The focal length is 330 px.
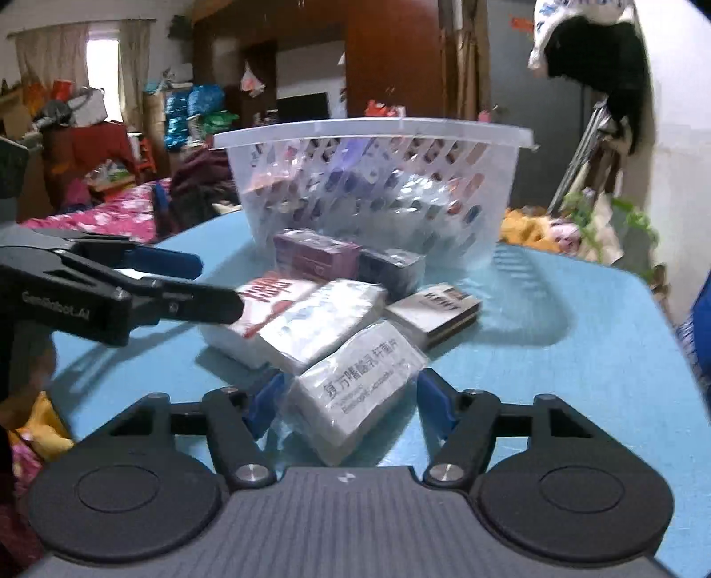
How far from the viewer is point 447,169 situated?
0.238m

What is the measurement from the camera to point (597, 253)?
0.628 meters

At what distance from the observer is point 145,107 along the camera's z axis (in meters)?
2.760

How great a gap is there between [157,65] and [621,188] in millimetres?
4410

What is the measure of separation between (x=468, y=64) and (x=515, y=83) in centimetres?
42.5

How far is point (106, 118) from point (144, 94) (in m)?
0.787

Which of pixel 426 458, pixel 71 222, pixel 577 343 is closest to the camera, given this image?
pixel 426 458

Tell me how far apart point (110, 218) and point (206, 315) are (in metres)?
1.616

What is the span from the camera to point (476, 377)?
17.5 cm

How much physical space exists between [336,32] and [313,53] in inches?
19.11

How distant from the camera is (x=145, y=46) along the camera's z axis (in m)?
2.422

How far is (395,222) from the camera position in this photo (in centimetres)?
27.6

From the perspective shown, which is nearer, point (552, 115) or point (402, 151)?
point (402, 151)

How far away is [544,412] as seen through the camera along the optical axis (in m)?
0.073

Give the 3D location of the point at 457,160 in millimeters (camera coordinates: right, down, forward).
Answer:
(82, -105, 233)

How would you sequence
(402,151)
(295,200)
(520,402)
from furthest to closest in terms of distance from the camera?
(295,200) → (402,151) → (520,402)

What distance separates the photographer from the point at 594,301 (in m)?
0.237

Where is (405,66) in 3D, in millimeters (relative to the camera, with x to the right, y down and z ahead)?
(399, -1700, 2013)

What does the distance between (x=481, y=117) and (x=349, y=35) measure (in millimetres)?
1259

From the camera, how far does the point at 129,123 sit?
106.11 inches

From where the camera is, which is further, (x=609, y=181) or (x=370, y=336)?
(x=609, y=181)

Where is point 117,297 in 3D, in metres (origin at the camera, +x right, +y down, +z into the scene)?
(-0.096, 0.000, 0.111)

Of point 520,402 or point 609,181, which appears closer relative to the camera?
point 520,402
